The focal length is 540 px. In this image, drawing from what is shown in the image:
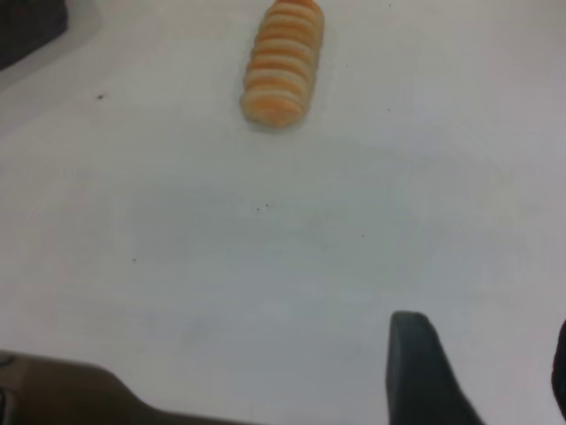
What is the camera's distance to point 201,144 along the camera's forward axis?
495mm

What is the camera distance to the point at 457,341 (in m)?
0.42

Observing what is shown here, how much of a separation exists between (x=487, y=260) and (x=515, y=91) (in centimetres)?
18.7

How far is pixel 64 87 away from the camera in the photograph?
1.703ft

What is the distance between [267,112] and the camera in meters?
0.48

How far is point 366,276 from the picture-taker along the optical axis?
44.3cm

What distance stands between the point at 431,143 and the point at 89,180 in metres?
0.31

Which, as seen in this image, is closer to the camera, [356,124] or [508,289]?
[508,289]

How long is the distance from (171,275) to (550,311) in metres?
0.31

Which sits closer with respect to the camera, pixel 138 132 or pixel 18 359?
pixel 18 359

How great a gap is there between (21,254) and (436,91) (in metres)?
0.40

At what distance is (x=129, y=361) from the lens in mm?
408

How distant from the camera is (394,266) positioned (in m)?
0.45

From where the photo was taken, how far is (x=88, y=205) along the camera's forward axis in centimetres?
46.4

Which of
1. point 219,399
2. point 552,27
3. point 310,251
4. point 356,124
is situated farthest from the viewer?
point 552,27

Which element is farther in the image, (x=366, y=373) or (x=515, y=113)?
(x=515, y=113)

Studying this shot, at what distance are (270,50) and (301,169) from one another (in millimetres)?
116

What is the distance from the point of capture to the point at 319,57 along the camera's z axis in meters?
0.54

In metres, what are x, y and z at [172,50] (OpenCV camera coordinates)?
(-0.106, -0.167, 0.543)

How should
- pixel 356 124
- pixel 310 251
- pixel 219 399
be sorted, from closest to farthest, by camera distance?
pixel 219 399
pixel 310 251
pixel 356 124

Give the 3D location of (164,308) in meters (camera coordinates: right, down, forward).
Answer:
(-0.090, 0.072, 0.427)

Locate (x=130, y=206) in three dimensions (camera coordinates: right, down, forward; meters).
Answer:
(-0.127, -0.009, 0.465)

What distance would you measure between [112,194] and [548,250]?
0.38m
